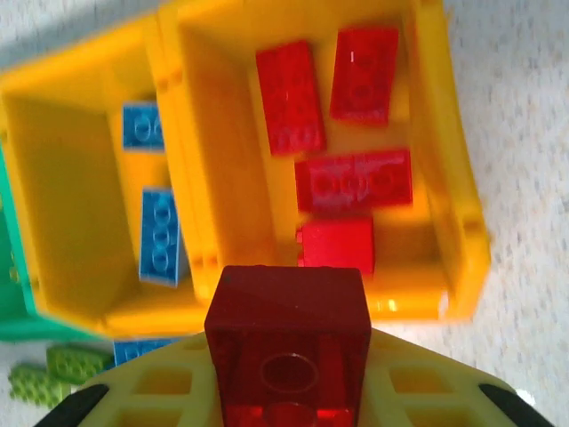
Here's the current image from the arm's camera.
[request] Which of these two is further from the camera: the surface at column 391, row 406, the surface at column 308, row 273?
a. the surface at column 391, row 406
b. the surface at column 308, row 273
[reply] b
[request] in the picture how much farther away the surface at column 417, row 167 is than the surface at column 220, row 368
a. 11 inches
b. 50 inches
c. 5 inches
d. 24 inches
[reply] c
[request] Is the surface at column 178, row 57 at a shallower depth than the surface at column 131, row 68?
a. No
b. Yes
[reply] b
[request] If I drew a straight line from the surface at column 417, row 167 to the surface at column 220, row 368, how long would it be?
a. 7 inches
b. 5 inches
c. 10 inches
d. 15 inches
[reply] a
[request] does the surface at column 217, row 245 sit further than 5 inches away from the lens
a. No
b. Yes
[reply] b
